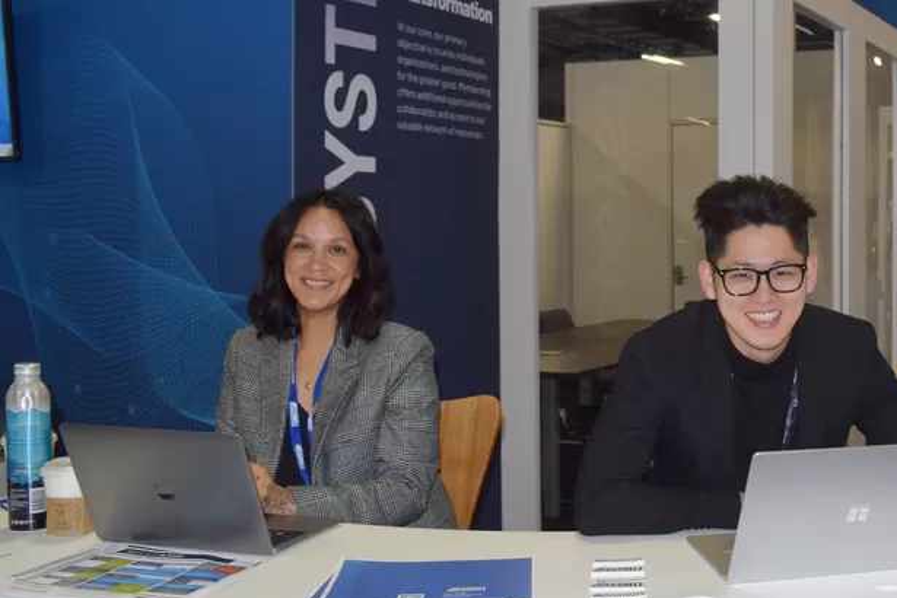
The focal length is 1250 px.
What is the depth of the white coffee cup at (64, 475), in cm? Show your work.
Edges: (62, 456), (62, 499)
Physical size ~ 7.7 cm
Apparent size = 499 - 456 = 43 px
Distance = focal length * physical size / apparent size = 1250 * 7.7 / 43 = 223.8 cm
